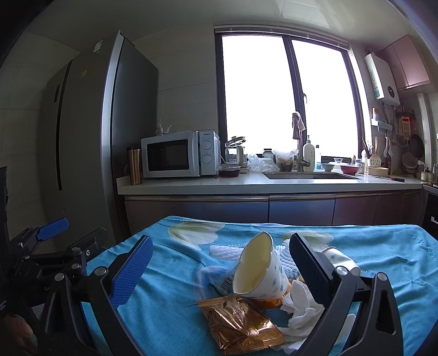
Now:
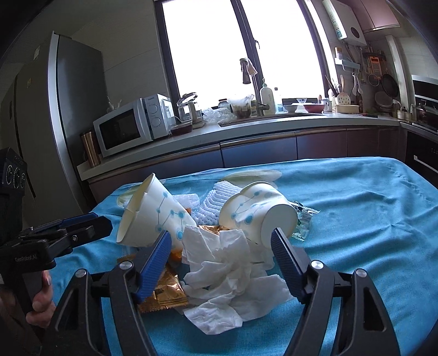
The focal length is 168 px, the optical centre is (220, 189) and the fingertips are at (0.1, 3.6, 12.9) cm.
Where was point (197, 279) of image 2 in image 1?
[300, 321]
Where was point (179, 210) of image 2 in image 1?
[282, 266]
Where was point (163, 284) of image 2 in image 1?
[258, 327]
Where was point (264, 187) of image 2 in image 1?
[336, 252]
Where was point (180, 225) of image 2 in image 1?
[281, 279]
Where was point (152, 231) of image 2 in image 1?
[270, 285]
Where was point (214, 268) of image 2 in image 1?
[312, 313]
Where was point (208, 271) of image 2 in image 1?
[308, 315]
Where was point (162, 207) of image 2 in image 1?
[276, 264]
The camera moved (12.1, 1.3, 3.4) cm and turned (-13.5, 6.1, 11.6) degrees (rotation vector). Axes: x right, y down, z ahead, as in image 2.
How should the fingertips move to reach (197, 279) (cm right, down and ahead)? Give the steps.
In image 1: (300, 321)
Lens distortion: too large to triangulate
Depth ≈ 13.7 cm
Right of the camera ≈ -2.0 cm
Down from the camera ≈ 8.1 cm
Offset = (right, down, depth) − fingertips = (-2.0, 8.1, 13.7) − (0.1, 3.6, 12.9) = (-2.1, 4.5, 0.8) cm
Is that point where the fingertips would close? no
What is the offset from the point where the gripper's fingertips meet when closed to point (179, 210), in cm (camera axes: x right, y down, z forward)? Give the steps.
In image 1: (282, 266)
Lens distortion: too large to triangulate
Depth ≈ 18.4 cm
Right of the camera = (x − centre x) × depth / focal length = (179 − 220) × 18.4 / 168 = -4.5 cm
Down from the camera = (y − centre y) × depth / focal length = (210 − 189) × 18.4 / 168 = 2.3 cm
Offset = (right, down, depth) − fingertips = (-4.5, 2.3, 18.4) − (0.1, 3.6, 12.9) = (-4.6, -1.3, 5.5) cm
Is that point where the fingertips would close? no
